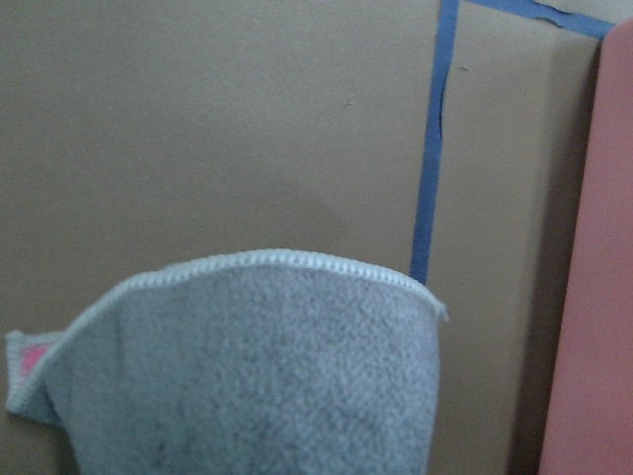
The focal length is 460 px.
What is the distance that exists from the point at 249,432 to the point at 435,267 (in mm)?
128

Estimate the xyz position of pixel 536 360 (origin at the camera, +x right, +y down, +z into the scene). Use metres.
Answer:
(0.119, 0.068, 0.249)

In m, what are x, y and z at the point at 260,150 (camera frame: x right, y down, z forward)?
(-0.025, -0.037, 0.198)

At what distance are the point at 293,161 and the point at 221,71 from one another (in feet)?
0.16

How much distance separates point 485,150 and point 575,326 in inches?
4.21

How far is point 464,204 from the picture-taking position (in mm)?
226

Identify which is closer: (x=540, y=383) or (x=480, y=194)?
(x=480, y=194)

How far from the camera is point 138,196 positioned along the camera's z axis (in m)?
0.19

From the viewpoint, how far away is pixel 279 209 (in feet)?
0.66

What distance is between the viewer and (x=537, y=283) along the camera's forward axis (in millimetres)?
246

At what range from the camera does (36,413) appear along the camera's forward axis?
181 millimetres

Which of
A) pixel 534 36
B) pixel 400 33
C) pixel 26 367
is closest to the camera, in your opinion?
pixel 26 367

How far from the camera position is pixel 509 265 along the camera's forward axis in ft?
0.78

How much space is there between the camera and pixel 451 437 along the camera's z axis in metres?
0.23

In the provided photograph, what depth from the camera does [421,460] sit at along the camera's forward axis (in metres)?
0.14

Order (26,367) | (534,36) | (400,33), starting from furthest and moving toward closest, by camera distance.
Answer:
1. (534,36)
2. (400,33)
3. (26,367)

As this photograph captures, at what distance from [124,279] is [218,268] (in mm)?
56

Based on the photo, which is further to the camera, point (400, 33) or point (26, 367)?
point (400, 33)

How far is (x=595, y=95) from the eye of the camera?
245mm

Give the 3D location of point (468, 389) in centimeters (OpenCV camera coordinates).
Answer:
(7.7, 7.9, 23.5)

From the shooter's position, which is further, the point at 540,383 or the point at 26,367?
the point at 540,383

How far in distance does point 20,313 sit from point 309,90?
0.15 m

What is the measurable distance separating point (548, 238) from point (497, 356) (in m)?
0.07
